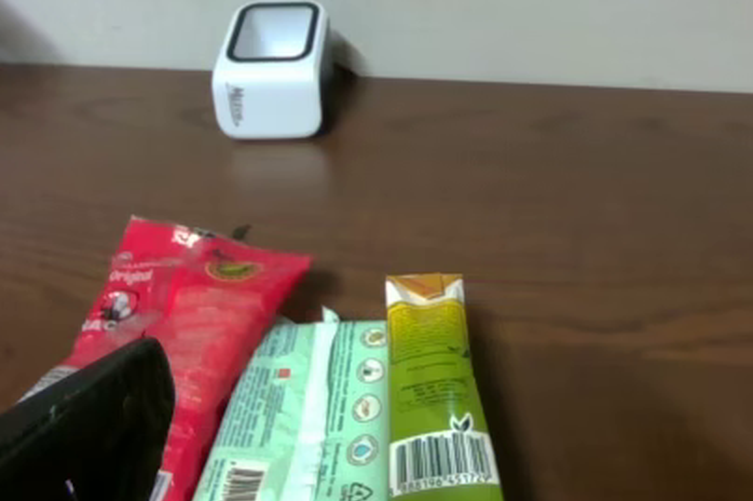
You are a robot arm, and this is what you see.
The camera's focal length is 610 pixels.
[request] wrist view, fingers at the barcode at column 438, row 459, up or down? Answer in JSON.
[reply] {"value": "down"}
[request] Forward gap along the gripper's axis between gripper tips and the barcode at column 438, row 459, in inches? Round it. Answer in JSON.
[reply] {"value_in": 3}
